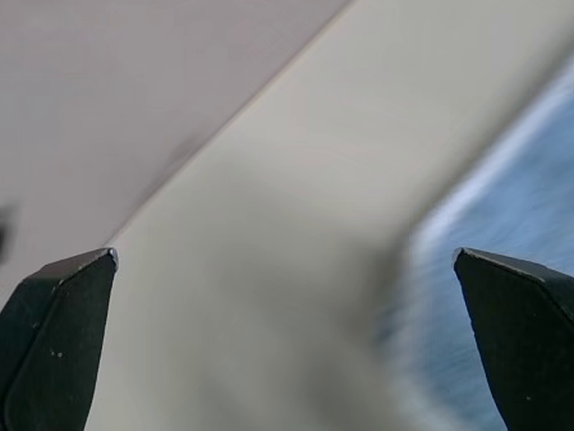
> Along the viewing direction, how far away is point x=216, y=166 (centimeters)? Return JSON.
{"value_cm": 24.3}
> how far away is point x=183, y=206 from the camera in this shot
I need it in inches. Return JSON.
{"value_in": 9.3}
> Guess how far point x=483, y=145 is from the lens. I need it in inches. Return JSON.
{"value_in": 8.3}
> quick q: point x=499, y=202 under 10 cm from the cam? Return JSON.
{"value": false}
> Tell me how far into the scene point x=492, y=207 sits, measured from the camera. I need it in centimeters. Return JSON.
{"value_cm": 19.5}
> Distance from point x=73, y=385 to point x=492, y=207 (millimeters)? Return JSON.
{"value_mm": 165}
